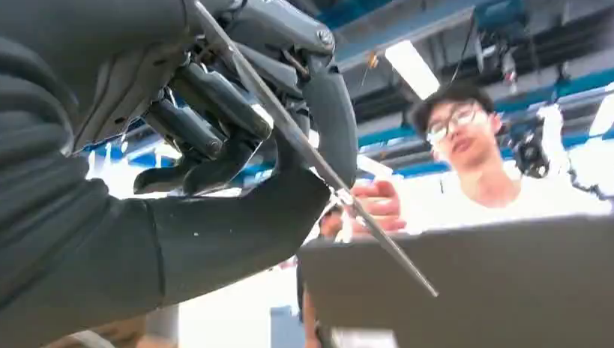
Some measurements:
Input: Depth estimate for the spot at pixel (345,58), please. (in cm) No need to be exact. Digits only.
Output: 261
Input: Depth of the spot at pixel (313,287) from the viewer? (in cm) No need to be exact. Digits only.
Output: 30
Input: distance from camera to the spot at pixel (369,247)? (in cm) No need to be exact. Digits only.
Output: 26
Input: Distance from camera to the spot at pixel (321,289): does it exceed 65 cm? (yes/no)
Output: No.
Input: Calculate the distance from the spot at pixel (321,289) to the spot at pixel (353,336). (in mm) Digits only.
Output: 51
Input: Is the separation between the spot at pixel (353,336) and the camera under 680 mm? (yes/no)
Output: Yes.
